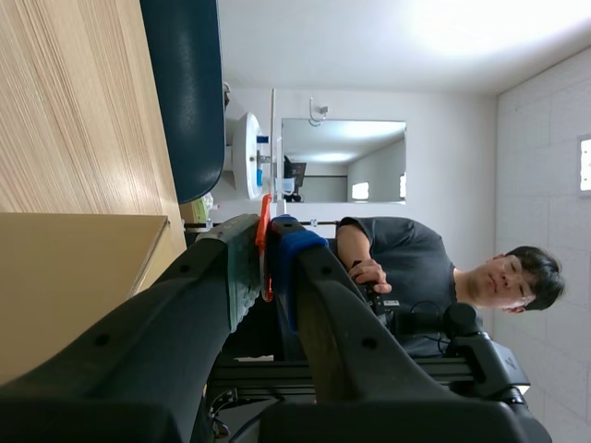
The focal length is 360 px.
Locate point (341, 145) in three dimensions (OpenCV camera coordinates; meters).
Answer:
(0.335, -0.616, 3.020)

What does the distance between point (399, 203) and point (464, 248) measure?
617 mm

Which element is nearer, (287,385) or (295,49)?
(287,385)

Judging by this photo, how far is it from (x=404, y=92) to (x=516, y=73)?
73.9 cm

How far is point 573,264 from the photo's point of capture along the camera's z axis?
6.829 feet

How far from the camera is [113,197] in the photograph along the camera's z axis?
0.358m

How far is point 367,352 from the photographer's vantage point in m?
0.064

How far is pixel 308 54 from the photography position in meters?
2.190

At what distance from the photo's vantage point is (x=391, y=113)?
107.99 inches

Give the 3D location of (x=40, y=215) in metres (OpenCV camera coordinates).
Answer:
(-0.148, -0.002, 0.203)

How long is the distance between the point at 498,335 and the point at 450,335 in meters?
2.127

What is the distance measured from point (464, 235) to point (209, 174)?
2586 millimetres

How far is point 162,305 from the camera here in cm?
7.3

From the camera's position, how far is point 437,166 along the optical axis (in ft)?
9.066

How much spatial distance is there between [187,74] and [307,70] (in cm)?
204.9

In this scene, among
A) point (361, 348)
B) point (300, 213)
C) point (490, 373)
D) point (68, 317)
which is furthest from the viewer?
point (300, 213)

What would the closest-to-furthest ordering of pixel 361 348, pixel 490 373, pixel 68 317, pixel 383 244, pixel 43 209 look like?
pixel 361 348 < pixel 68 317 < pixel 43 209 < pixel 490 373 < pixel 383 244

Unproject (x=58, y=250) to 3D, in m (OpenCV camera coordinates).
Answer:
(-0.121, 0.016, 0.179)

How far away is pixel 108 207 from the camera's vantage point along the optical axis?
13.77 inches

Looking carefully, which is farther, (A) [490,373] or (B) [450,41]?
(B) [450,41]

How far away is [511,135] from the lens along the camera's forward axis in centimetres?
260.2

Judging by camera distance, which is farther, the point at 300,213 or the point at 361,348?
the point at 300,213

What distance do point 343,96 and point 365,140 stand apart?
1.393 ft
